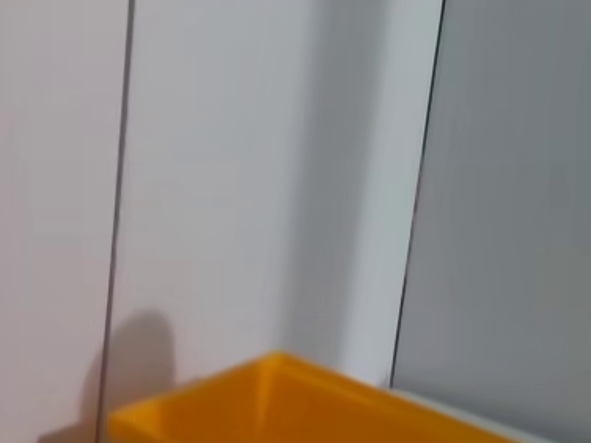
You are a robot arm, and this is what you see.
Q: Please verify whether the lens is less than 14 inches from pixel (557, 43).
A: Nope.
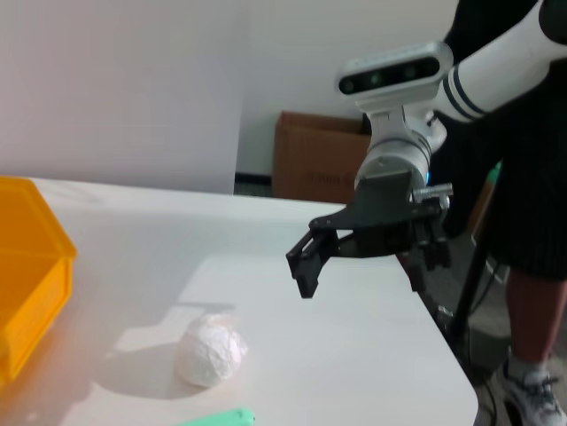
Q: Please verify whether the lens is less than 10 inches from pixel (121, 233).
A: Nope.
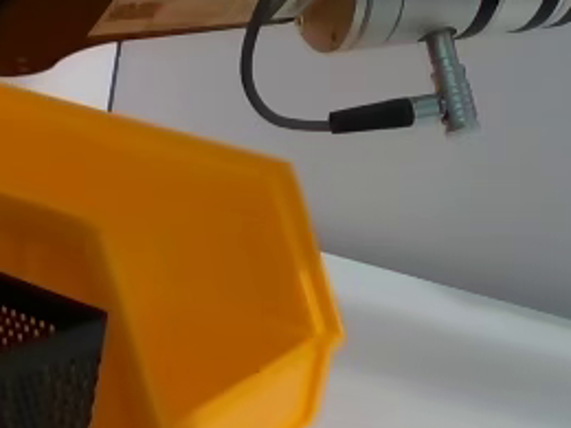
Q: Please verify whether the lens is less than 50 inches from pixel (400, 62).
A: Yep.
